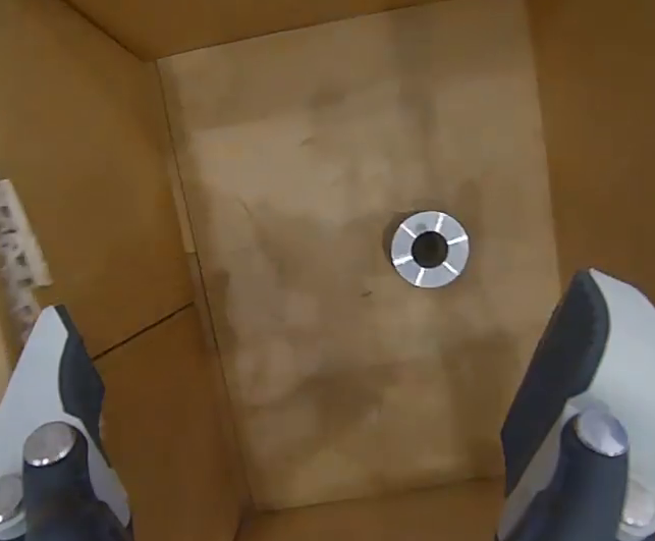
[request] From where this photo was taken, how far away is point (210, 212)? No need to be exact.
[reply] approximately 12 inches
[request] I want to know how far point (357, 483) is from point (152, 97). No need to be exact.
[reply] approximately 10 inches
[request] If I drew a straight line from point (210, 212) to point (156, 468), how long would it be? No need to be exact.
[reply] approximately 6 inches
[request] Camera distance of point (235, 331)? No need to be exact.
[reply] approximately 12 inches
